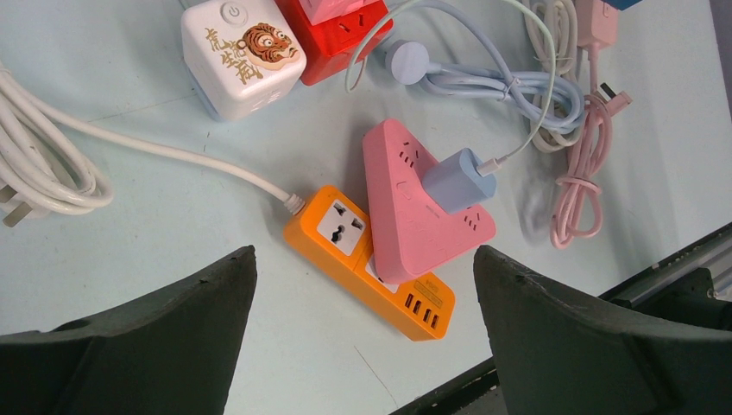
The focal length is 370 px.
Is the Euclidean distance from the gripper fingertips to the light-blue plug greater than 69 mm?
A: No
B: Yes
B

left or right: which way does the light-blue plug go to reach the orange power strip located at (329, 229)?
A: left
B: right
A

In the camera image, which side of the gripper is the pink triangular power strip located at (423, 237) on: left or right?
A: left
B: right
B

